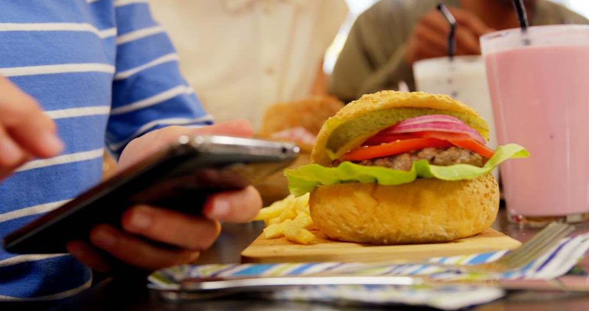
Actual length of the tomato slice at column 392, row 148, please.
6.4 centimeters.
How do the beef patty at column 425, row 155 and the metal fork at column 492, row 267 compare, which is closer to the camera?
The metal fork.
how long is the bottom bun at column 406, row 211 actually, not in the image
10.5 centimeters.
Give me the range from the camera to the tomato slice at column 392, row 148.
52.0 centimeters.
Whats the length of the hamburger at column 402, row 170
13.8 centimeters.
